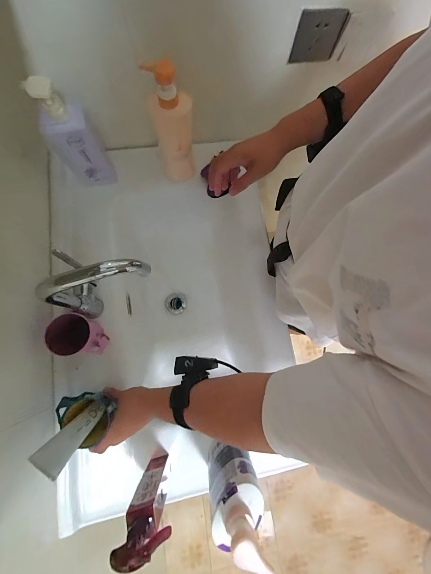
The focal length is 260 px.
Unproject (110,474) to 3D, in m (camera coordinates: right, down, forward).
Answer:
(-0.208, 0.374, 0.576)

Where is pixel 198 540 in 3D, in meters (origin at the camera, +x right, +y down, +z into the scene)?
(-0.063, 1.111, 1.251)

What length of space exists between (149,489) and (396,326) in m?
0.46

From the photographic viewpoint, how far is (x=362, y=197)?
0.701 ft

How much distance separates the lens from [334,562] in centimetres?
122.4

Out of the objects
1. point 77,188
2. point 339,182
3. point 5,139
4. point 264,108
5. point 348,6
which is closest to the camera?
point 339,182

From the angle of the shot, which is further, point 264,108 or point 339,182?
point 264,108

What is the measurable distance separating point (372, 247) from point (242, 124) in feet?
1.77

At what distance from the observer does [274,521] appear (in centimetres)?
124.8

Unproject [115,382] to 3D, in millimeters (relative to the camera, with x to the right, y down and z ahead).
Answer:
(-254, 236, 708)

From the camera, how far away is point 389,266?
0.18 meters

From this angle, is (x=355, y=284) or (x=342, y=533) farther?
(x=342, y=533)

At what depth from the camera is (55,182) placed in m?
0.60

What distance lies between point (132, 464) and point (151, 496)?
0.18 metres

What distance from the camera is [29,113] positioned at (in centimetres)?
47.5

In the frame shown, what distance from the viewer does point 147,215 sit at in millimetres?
752

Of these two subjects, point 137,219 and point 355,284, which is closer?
point 355,284

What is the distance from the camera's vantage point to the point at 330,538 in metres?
1.25

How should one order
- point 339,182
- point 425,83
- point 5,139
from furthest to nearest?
1. point 5,139
2. point 339,182
3. point 425,83

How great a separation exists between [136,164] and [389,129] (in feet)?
2.01

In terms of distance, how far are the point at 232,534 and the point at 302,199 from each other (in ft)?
1.40

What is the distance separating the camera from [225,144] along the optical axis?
68.2cm

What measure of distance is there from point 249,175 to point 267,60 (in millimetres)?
254
